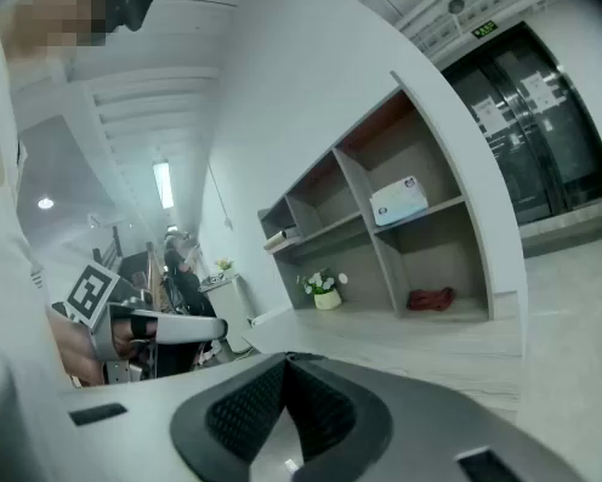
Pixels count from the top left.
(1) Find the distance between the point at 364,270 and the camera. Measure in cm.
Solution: 71 cm
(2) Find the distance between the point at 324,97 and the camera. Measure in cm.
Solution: 63 cm
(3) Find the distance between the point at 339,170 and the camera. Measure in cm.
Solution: 69 cm
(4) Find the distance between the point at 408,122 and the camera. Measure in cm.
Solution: 45 cm
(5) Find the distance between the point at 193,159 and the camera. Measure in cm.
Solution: 236 cm
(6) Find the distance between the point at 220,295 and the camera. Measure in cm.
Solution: 169 cm
